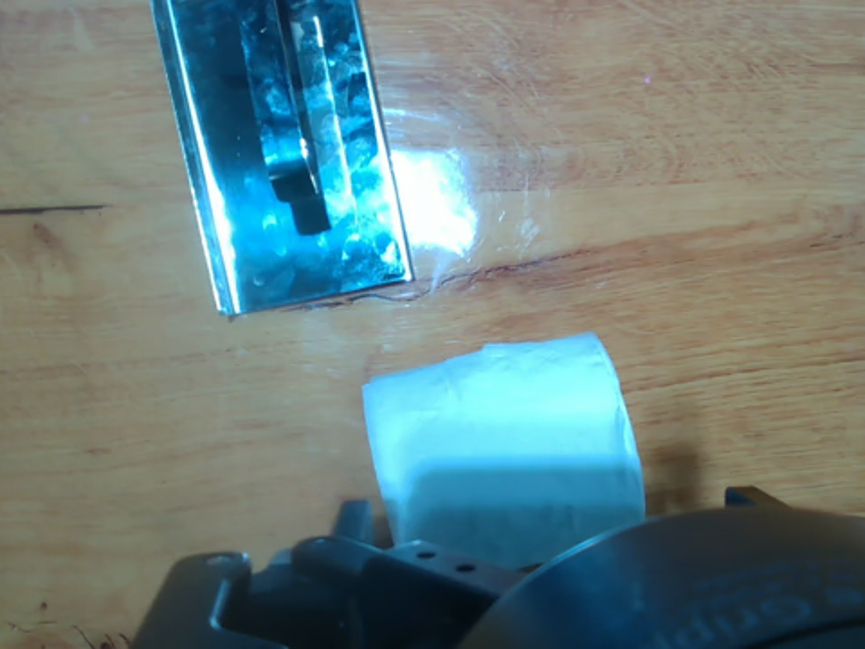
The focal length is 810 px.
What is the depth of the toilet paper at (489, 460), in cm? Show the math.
True size ≈ 10.7 cm
Edges: (380, 490), (629, 422)
Size in pixels = √((629 - 380)² + (490 - 422)²) = 258 px
Depth = focal length × true size / size in pixels = 810 × 10.7 / 258 = 33.6 cm
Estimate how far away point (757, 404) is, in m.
0.426
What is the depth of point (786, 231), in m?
0.425
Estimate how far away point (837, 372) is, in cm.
42.6
